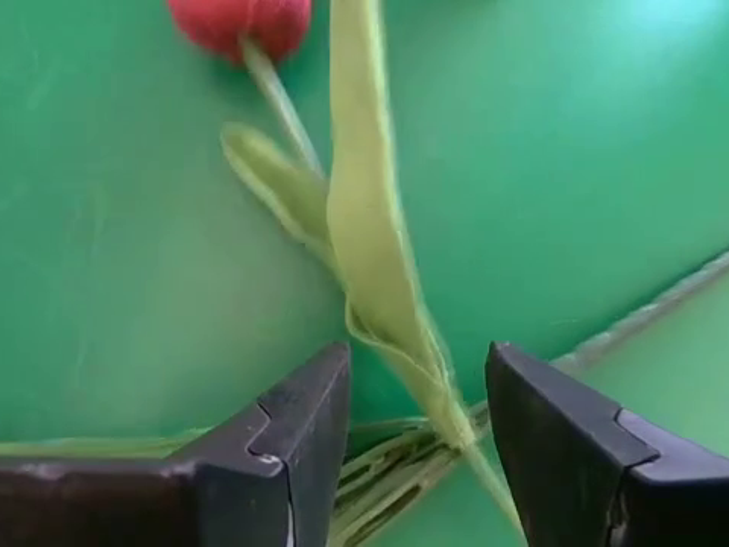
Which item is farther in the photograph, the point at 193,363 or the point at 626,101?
the point at 626,101

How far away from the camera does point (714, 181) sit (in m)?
0.149

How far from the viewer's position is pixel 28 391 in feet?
0.408

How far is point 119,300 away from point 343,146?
73 millimetres

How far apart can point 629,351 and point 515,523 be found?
3.23 inches

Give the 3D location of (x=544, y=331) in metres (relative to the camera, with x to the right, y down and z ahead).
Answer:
(0.050, 0.016, 0.138)

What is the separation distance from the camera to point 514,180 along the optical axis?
143mm

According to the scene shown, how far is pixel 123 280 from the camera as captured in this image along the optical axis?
13.0cm

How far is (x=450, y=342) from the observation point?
0.135 meters

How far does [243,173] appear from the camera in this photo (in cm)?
13.4

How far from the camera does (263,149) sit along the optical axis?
13.3cm

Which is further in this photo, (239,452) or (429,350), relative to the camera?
(429,350)

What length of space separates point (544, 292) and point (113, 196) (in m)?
0.122

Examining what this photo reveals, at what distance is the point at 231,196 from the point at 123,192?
29 mm

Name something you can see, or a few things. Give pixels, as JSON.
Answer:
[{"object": "dark red tulip", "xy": [240, 23]}]

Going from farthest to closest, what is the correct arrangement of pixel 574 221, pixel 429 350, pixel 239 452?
1. pixel 574 221
2. pixel 429 350
3. pixel 239 452

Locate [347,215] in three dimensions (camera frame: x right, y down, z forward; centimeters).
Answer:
(-0.5, -1.5, 12.7)

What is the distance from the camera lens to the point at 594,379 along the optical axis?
0.449 ft
